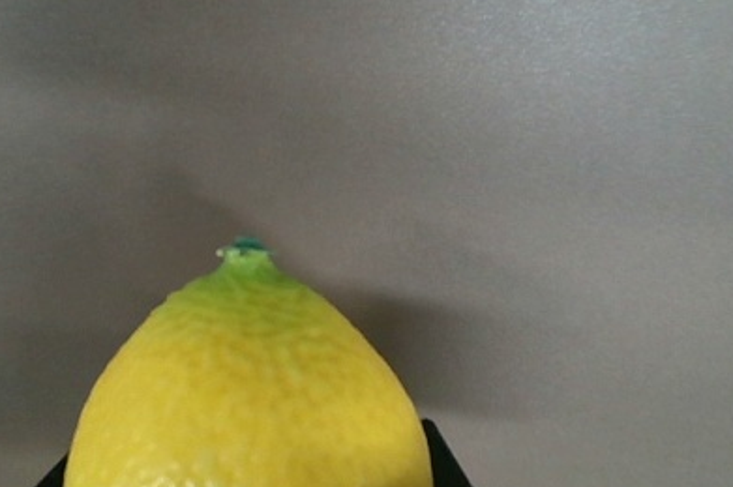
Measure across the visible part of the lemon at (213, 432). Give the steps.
Real size ≈ 5.6 cm
Endpoints: (75, 432), (420, 432)
Size in the image = 420 − 75 = 345 px
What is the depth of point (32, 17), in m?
0.159
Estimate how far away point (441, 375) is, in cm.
17.8
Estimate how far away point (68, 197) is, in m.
0.170
